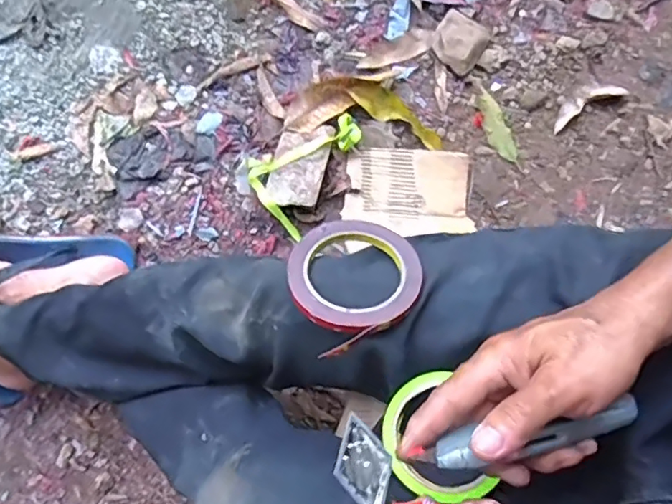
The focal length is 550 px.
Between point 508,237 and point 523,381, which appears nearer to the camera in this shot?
point 523,381

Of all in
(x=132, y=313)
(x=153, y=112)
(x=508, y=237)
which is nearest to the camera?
(x=508, y=237)

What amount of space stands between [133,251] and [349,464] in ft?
1.749

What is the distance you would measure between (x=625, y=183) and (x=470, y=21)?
0.322 meters

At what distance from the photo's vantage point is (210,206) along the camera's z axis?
77.2cm

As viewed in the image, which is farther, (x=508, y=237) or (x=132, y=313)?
(x=132, y=313)

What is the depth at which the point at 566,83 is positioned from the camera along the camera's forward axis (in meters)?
0.810

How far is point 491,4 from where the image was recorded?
0.839m

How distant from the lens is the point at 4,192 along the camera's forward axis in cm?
77.3

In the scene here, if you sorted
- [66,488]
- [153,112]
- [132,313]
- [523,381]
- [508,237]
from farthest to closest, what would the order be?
[153,112]
[66,488]
[132,313]
[508,237]
[523,381]

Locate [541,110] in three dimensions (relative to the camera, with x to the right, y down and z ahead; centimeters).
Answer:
(29.4, -20.3, 80.0)

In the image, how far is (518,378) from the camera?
0.316m

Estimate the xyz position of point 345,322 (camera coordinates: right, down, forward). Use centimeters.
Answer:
(0.7, 5.3, 41.5)

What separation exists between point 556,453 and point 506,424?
2.16 inches

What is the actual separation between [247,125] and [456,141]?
0.982 feet

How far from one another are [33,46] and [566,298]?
2.657 feet

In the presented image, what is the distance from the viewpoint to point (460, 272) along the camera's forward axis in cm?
44.8

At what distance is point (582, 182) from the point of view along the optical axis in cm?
78.0

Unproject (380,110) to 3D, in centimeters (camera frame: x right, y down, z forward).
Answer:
(6.3, -20.1, 78.6)

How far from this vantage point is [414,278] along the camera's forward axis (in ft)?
1.442

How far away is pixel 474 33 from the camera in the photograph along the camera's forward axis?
2.628 ft

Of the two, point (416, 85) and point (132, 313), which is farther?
point (416, 85)

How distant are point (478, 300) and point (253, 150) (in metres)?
0.460
